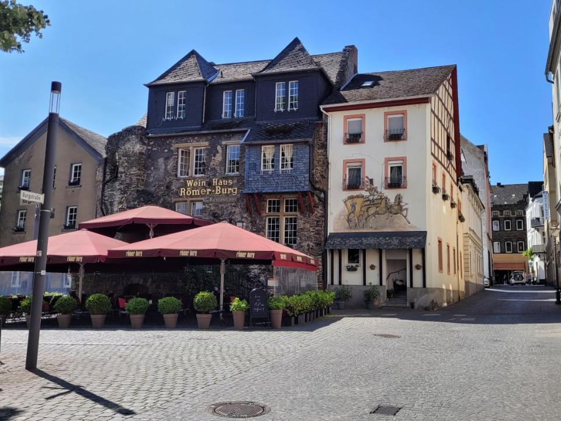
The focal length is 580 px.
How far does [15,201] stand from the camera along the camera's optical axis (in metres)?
37.1

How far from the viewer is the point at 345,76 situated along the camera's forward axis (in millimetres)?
33087

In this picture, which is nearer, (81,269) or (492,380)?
(492,380)

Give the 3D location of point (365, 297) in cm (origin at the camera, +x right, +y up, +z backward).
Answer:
(401, -409, -2722)

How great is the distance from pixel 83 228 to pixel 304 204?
10603 millimetres

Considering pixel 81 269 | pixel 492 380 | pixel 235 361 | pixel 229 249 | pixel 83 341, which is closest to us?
pixel 492 380

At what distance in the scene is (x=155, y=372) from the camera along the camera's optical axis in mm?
9538

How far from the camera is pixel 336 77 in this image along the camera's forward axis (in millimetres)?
32447

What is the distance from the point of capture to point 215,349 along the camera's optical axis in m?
12.2

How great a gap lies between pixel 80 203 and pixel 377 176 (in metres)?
17.8

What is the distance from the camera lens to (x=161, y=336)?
576 inches

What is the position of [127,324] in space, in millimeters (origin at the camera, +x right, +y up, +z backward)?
(-4827, -3598, -18427)

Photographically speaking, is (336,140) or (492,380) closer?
(492,380)

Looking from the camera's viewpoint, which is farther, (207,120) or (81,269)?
(207,120)

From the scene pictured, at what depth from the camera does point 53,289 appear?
87.4 feet

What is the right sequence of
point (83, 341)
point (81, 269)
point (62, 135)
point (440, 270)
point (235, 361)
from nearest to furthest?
point (235, 361), point (83, 341), point (81, 269), point (440, 270), point (62, 135)

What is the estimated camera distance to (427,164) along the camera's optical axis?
2787 centimetres

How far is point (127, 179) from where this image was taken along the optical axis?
108 ft

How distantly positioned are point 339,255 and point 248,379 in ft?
64.8

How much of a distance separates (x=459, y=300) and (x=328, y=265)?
11.0 metres

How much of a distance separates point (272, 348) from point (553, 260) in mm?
48360

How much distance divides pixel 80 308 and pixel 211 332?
636cm

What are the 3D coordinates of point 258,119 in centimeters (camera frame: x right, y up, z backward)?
(-122, 498, -3179)
